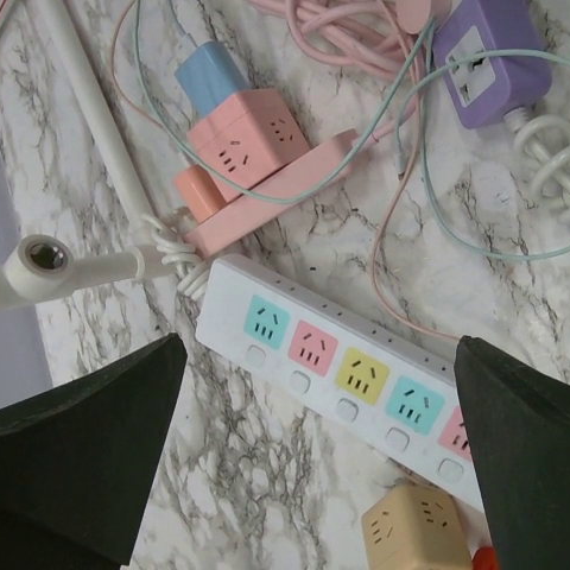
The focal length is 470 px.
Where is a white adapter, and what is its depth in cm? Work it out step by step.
Pixel: (342, 365)
Opposite edges: (329, 418), (382, 329)
Size in the image = sqrt((382 - 329)^2 + (418 - 329)^2) = 104 px
Actual size: about 8.1 cm
Depth = focal length * actual size / size in the image = 470 * 8.1 / 104 = 36.6 cm
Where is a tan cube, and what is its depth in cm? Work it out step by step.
Pixel: (411, 529)
Opposite edges: (362, 527), (461, 527)
Size in the image = 461 - 362 = 99 px
Actual size: about 7.4 cm
Depth = focal length * actual size / size in the image = 470 * 7.4 / 99 = 35.1 cm
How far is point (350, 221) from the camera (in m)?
0.371
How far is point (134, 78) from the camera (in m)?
0.465
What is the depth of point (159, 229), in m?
0.378
